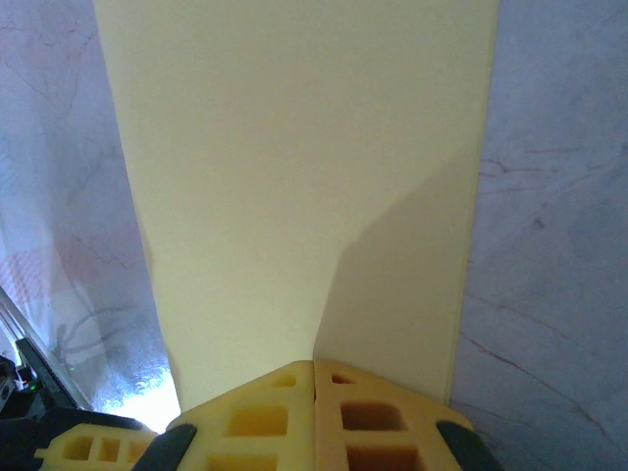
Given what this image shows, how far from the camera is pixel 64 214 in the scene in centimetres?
19.6

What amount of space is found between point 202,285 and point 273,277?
0.04 metres

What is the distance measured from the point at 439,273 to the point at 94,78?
5.13 inches

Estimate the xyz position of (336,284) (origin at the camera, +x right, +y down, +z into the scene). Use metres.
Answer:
(0.005, 0.010, 0.080)

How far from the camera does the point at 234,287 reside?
0.11 meters

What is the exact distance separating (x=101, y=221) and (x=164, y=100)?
0.267ft

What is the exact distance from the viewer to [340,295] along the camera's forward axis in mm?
80

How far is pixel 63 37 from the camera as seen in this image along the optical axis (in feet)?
0.45

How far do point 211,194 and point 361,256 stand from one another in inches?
1.90

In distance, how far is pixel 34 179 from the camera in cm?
21.4

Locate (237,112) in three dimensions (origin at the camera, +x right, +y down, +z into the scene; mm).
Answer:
(-16, -28, 86)

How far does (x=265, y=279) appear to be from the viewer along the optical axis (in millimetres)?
96

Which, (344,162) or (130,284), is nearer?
(344,162)

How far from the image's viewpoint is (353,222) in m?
0.07

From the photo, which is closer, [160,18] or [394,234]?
[394,234]

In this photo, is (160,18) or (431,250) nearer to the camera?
(431,250)

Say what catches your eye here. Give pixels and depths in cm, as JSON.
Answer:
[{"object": "paper", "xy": [293, 147], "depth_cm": 7.7}]

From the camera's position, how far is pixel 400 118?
0.06m
